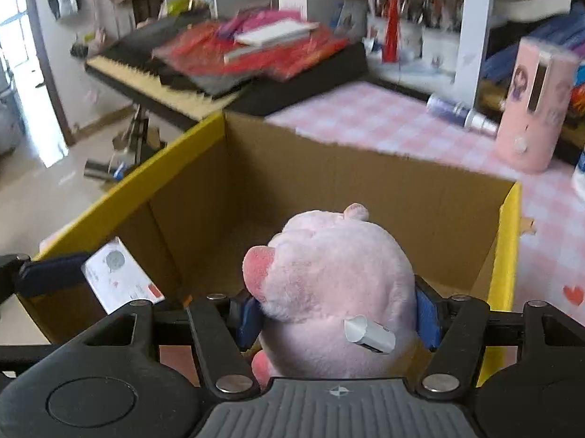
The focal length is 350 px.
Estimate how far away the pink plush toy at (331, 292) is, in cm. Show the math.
Real size ≈ 5.4 cm
Edge pixels: (255, 297), (414, 287)
Size in the image = sqrt((414 - 255)^2 + (297 - 287)^2) = 159 px
Distance = focal length * real size / size in the image = 350 * 5.4 / 159 = 11.9 cm
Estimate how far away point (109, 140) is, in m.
1.999
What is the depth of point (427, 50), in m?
0.696
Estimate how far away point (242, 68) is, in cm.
54.1
